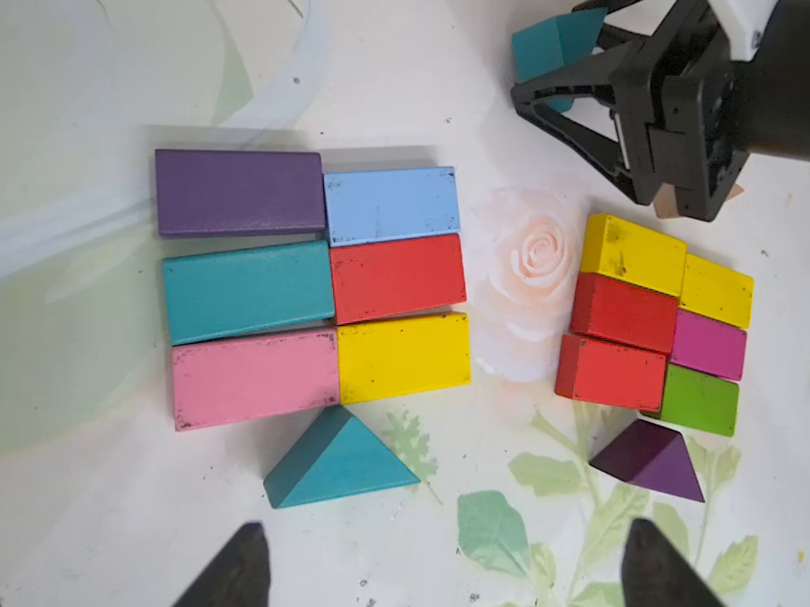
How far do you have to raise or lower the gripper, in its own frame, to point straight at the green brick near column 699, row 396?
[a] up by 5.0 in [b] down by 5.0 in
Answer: [b] down by 5.0 in
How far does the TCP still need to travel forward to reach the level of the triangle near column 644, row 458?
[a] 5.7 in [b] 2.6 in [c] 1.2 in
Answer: [a] 5.7 in
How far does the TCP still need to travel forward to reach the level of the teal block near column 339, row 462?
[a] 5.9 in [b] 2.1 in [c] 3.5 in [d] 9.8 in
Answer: [c] 3.5 in
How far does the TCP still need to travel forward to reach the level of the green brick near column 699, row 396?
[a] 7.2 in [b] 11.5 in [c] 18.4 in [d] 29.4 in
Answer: [a] 7.2 in
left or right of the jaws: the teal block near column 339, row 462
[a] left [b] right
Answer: [a] left
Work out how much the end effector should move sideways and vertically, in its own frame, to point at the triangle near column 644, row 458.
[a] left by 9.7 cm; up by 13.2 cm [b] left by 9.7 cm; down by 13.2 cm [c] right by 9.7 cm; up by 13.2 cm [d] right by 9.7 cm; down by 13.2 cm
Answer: [d] right by 9.7 cm; down by 13.2 cm
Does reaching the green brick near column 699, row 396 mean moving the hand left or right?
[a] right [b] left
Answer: [a] right
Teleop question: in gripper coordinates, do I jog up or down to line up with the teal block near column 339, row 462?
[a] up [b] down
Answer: [b] down
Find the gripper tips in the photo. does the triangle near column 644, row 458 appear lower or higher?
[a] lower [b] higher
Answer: [b] higher
